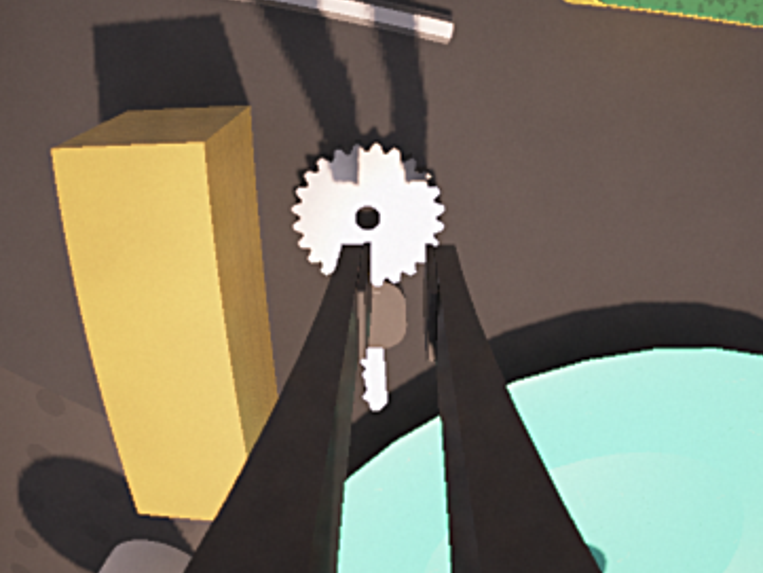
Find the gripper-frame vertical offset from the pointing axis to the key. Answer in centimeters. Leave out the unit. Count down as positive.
4.0
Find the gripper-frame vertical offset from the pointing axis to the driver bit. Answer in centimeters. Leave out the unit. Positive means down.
-6.2
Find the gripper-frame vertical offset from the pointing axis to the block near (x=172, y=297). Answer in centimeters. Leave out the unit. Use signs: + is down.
0.5
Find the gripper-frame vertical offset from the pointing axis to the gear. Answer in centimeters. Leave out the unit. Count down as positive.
-0.9
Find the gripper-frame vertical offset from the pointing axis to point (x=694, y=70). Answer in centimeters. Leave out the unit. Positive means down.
-4.5
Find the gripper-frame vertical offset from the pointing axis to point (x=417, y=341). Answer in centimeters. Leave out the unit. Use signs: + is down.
4.5
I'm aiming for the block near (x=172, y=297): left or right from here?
left
